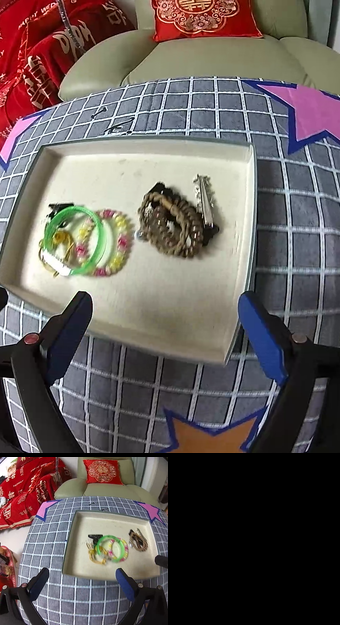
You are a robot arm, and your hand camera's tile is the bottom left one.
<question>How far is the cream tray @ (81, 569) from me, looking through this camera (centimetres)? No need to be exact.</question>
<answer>17 cm</answer>
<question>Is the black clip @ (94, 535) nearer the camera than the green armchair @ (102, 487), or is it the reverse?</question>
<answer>The black clip</answer>
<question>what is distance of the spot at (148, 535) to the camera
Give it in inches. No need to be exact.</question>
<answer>8 in</answer>
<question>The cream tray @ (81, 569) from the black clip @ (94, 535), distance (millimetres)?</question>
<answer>93 mm</answer>
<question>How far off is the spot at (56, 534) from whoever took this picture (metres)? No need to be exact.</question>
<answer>0.23 m</answer>
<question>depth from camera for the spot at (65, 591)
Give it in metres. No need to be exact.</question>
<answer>0.15 m</answer>
